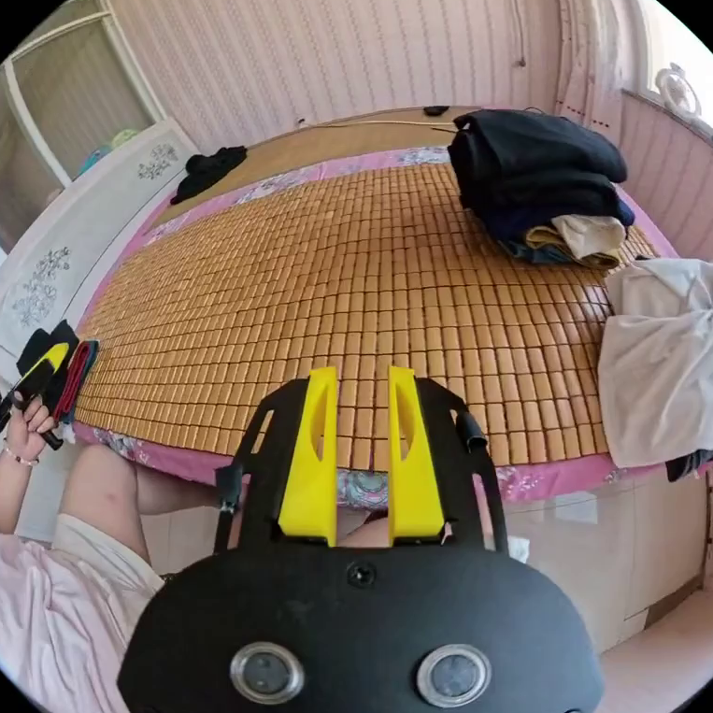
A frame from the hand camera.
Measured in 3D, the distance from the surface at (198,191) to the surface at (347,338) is one hundred forty-seven centimetres.
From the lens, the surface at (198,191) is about one hundred fourteen centimetres away.
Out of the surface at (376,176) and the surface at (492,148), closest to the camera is the surface at (492,148).
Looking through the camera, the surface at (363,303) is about forty-two centimetres away.
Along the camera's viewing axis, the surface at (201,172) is one hundred twenty-four centimetres out.
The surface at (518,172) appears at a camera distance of twenty-nine centimetres.
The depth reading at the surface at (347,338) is thirty-nine centimetres.
